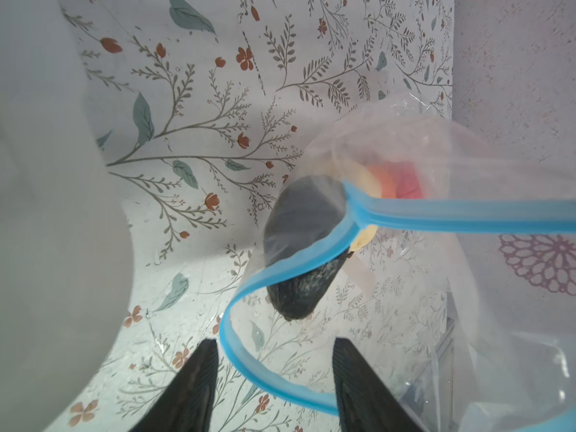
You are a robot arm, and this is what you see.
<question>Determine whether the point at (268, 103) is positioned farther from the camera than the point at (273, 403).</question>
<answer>No</answer>
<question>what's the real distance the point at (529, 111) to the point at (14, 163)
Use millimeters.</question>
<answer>707mm</answer>
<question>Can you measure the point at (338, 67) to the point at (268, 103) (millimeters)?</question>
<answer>113mm</answer>
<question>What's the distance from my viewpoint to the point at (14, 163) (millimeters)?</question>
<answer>112mm</answer>
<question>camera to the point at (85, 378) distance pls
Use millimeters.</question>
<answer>138mm</answer>
